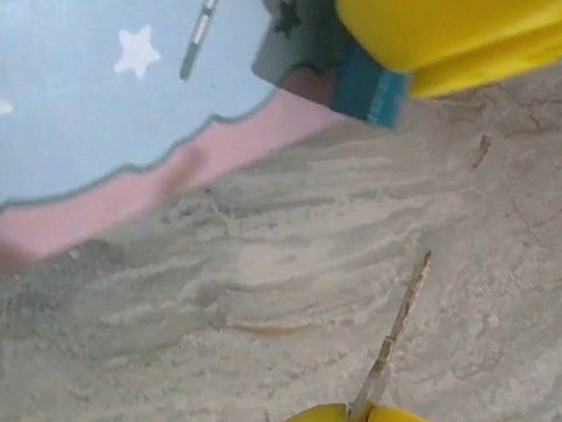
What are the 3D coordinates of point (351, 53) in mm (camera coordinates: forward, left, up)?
(101, -12, 26)

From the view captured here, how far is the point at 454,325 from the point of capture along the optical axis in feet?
0.71

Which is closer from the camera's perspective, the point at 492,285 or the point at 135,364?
the point at 135,364

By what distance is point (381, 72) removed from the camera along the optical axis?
0.10m

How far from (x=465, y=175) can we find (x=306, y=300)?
10.3 centimetres

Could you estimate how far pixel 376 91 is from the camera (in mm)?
97

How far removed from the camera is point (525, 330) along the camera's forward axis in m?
0.23

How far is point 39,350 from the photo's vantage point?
154mm

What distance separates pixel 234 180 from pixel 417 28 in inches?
4.65

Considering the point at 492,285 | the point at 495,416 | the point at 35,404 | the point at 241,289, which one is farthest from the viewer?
the point at 492,285

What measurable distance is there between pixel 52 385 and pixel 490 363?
14.7 centimetres

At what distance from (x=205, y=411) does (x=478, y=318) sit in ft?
0.36

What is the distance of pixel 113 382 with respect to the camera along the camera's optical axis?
15.8 cm

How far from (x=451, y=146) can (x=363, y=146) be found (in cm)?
4.8

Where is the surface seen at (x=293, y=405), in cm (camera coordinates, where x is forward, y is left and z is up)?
(17.7, -0.4, -5.6)

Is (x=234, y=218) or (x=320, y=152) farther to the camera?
(x=320, y=152)

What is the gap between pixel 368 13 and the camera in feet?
0.30

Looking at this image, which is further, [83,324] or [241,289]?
[241,289]

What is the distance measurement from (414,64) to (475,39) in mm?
12

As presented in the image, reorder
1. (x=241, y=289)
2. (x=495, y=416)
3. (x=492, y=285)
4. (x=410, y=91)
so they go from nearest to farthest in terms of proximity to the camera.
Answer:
(x=410, y=91) → (x=241, y=289) → (x=495, y=416) → (x=492, y=285)

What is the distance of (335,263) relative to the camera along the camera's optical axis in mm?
204

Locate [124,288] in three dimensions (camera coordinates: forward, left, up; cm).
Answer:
(16.9, 4.1, -2.1)

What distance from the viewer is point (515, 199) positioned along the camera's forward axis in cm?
26.3
